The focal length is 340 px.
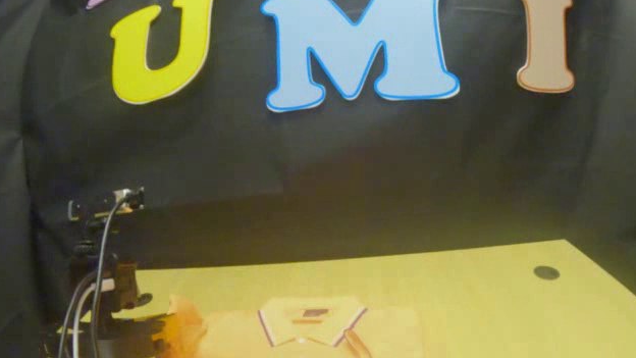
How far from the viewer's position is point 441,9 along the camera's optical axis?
0.503m

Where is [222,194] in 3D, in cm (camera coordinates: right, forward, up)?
(-19.7, 65.4, -2.8)

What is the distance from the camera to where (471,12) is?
19.39 inches

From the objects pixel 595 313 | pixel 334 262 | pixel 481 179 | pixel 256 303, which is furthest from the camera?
pixel 334 262

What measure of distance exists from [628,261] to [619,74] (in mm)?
504

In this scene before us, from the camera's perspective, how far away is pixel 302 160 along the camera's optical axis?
0.619m

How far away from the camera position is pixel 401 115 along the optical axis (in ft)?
1.881

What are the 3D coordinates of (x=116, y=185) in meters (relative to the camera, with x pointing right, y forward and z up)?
(-0.480, 0.667, 0.014)

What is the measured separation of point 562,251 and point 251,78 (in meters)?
0.766

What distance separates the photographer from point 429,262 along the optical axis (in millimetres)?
597

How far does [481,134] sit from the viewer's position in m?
0.561

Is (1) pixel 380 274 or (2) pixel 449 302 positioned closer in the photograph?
(2) pixel 449 302

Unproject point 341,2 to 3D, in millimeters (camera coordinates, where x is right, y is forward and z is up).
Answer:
(23, 542, 391)

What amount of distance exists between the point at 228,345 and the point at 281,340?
0.270 feet

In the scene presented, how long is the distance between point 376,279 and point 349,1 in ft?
1.982

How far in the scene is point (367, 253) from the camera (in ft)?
2.160

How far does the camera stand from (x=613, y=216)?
1.642ft

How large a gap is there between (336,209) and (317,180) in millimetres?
77

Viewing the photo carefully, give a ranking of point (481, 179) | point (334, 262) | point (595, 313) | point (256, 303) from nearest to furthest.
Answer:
point (595, 313)
point (256, 303)
point (481, 179)
point (334, 262)

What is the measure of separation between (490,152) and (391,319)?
0.403 m

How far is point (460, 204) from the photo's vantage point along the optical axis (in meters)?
0.608

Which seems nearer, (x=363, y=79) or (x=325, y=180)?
(x=363, y=79)

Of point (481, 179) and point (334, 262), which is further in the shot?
point (334, 262)
